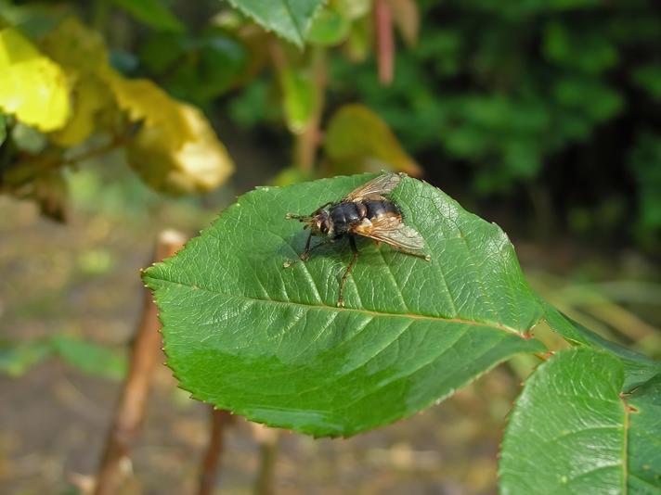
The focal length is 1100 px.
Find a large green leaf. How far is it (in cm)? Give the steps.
Location: (325, 344)
Endpoints: (163, 322), (537, 302)
Apparent span = sqrt((537 - 163)**2 + (322 - 302)**2) = 375 px
Real span ~ 4.3 cm
Distance = focal length * real span / apparent span = 1100 * 4.3 / 375 = 12.6 cm
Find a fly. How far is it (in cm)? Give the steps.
Location: (362, 222)
Endpoints: (286, 217), (416, 230)
Apparent span = sqrt((416 - 286)**2 + (230 - 217)**2) = 131 px
Real span ~ 1.8 cm
Distance = focal length * real span / apparent span = 1100 * 1.8 / 131 = 15.1 cm
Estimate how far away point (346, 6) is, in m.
0.189
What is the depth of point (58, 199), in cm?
17.4
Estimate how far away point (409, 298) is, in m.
0.127
